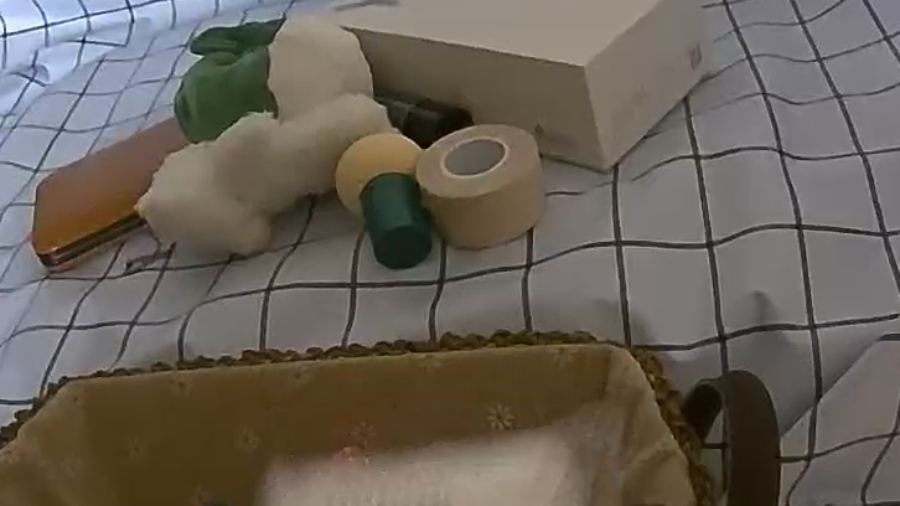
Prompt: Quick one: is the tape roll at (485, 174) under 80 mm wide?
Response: Yes.

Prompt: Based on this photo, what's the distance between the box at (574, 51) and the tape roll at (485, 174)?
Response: Around 61 mm.

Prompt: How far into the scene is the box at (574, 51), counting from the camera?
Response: Around 348 mm.

